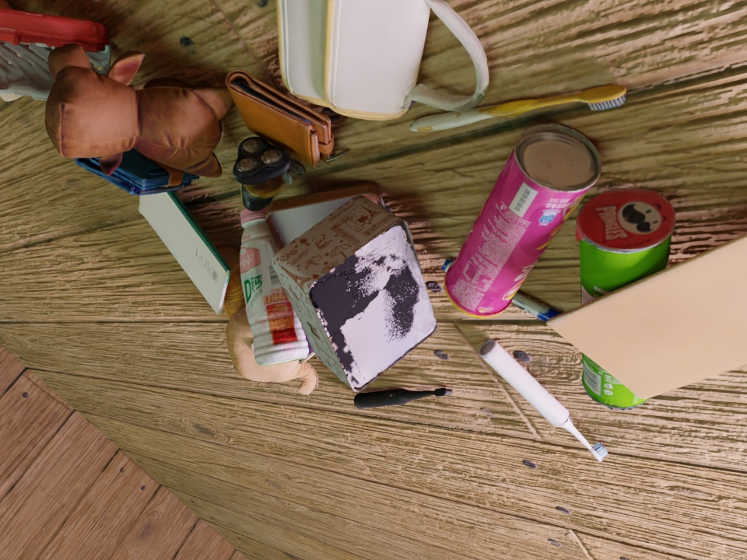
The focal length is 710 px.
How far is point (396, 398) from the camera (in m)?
1.069
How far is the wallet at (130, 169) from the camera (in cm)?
88.5
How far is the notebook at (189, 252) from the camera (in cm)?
100.5
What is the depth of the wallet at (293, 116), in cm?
70.6
